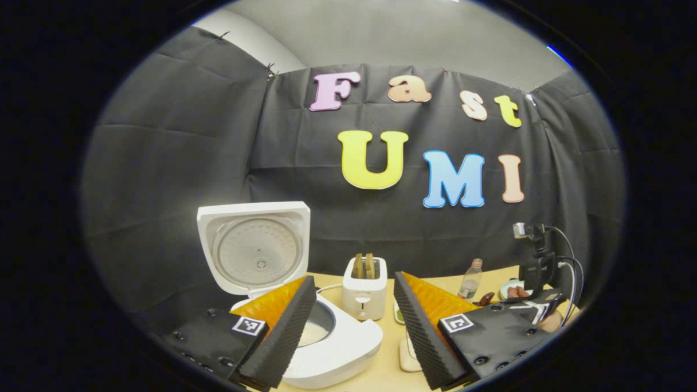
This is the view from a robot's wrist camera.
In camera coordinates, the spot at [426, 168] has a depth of 32.9 in.
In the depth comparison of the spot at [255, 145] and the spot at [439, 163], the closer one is the spot at [439, 163].
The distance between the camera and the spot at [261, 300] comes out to 3.6 in.
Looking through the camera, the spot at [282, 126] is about 37.1 in away.
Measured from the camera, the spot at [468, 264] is 30.6 in away.
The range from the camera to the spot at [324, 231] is 36.1 in.
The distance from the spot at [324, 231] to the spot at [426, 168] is 24.9 in.
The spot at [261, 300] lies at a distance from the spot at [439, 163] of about 36.6 in.
